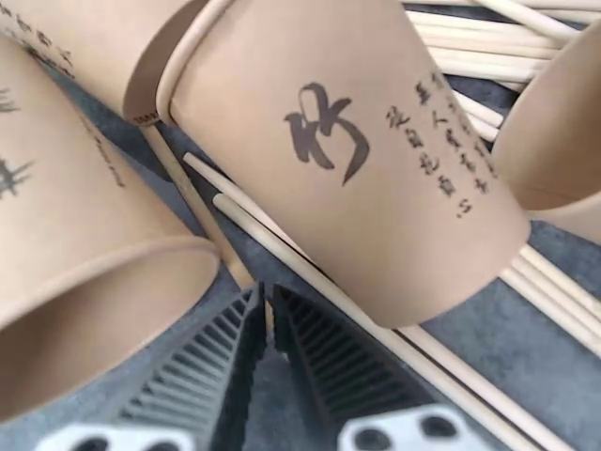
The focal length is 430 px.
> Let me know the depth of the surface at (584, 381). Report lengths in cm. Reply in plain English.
Estimated at 14.9 cm.
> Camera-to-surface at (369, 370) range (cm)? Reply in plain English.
Looks like 9.0 cm.
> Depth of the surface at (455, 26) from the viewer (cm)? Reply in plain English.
Roughly 15.2 cm from the viewpoint.
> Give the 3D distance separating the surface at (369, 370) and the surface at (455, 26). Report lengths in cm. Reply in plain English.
Roughly 12.5 cm in a straight line.
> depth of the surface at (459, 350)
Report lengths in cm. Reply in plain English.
Roughly 14.4 cm from the viewpoint.
